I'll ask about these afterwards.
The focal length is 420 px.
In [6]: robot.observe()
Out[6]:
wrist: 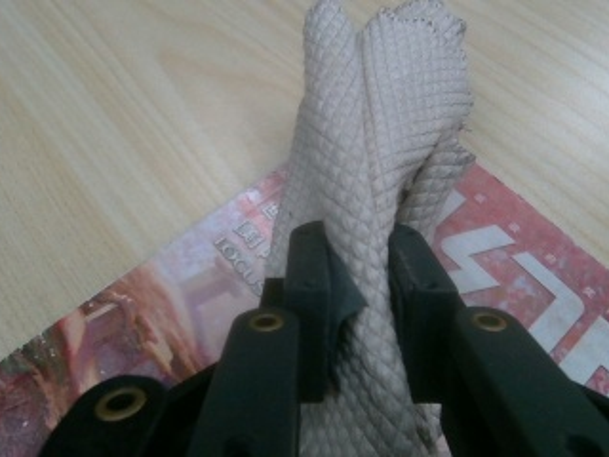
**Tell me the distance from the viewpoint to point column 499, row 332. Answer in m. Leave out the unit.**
0.063

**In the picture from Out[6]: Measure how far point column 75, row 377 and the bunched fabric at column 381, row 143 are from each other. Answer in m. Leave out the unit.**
0.095

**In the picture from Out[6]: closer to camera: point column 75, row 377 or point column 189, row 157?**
point column 75, row 377

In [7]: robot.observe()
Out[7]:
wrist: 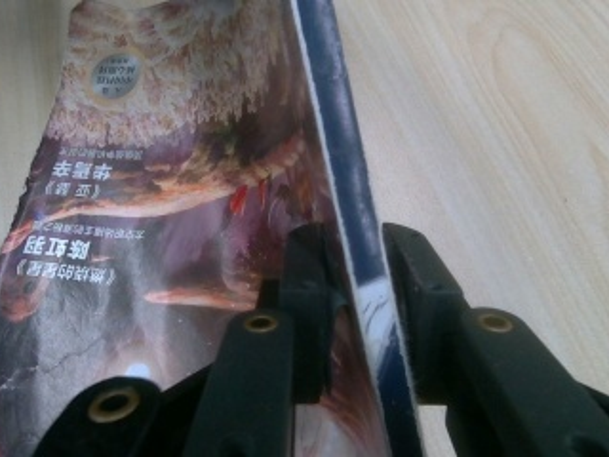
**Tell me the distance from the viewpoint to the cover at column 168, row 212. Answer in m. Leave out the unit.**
0.170

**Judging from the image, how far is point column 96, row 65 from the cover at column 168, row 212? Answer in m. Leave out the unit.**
0.090

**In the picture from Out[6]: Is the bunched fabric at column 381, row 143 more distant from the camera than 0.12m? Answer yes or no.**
No.

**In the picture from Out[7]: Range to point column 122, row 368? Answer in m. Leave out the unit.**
0.140

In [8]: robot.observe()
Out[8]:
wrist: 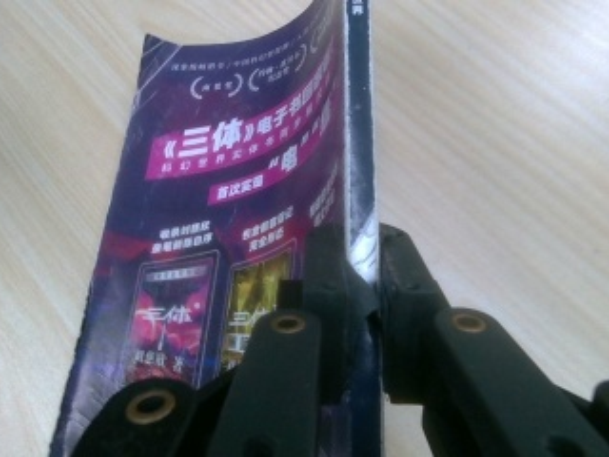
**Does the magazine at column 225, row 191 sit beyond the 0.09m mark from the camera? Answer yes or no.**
Yes.

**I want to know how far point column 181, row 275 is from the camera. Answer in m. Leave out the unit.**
0.198

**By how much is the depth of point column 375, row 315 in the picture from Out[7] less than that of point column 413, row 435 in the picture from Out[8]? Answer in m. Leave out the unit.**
0.097

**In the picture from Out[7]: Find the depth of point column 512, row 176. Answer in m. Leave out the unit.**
0.164

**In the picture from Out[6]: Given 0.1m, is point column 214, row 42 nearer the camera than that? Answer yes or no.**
No.

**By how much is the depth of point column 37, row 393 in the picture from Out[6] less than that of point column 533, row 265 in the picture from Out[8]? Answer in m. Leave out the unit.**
0.090

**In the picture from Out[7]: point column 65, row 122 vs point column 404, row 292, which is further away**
point column 65, row 122

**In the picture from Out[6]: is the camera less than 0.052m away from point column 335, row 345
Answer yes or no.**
No.

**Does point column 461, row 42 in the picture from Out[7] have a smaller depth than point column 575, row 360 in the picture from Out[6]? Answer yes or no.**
No.

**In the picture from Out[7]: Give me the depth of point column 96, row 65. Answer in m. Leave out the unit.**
0.200

